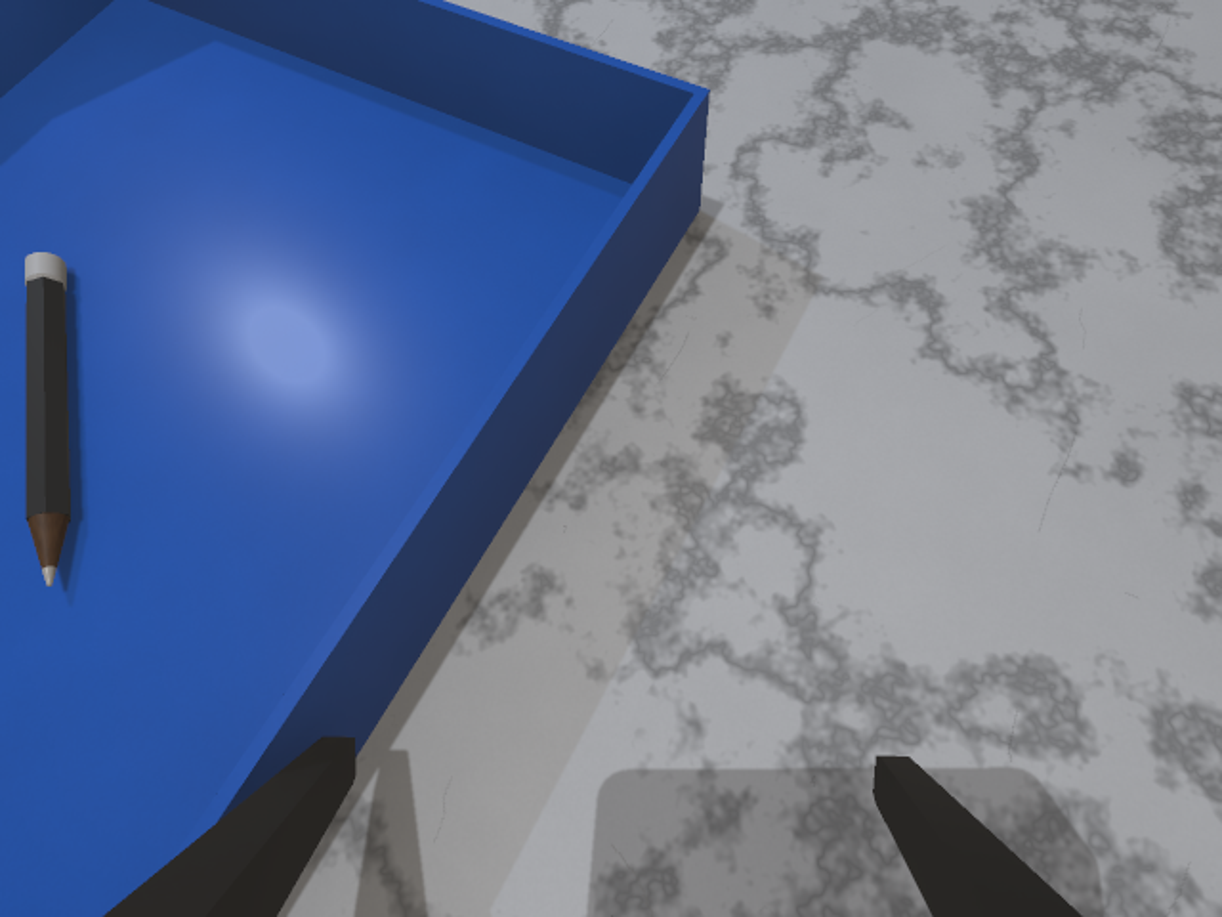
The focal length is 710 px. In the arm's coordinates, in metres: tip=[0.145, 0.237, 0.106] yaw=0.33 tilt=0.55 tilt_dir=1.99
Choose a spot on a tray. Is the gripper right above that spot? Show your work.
Tray: pixel (285, 375)
Going straight down, the gripper lands at: (618, 764)
Error right in the picture ≈ -0.083 m
Error up in the picture ≈ 0.082 m
Picture right, in the arm's axes = (cos(yaw), sin(yaw)) = (cos(0.33), sin(0.33)) = (0.946, 0.324)
Picture up, in the arm's axes = (-sin(yaw), cos(yaw)) = (-0.324, 0.946)
Move = error right × picture right + error up × picture up = -0.083 × (0.946, 0.324) + 0.082 × (-0.324, 0.946) = (-0.105, 0.051) m
New position = tip + move = (0.145, 0.237) + (-0.105, 0.051) = (0.040, 0.288) m
Length of the move = √((-0.105)² + 0.051²) = 0.117 m
Lined up (within 0.02 m)? 0.117 ≥ 0.02, so no
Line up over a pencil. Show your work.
Pencil: pixel (46, 409)
Going straight down, the gripper lands at: (618, 764)
Error right in the picture ≈ -0.132 m
Error up in the picture ≈ 0.069 m
Picture right, in the arm's axes = (cos(yaw), sin(yaw)) = (cos(0.33), sin(0.33)) = (0.946, 0.324)
Picture up, in the arm's axes = (-sin(yaw), cos(yaw)) = (-0.324, 0.946)
Move = error right × picture right + error up × picture up = -0.132 × (0.946, 0.324) + 0.069 × (-0.324, 0.946) = (-0.147, 0.023) m
New position = tip + move = (0.145, 0.237) + (-0.147, 0.023) = (-0.002, 0.260) m
Length of the move = √((-0.147)² + 0.023²) = 0.149 m
Lined up already (within 0.02 m)? 0.149 ≥ 0.02, so no
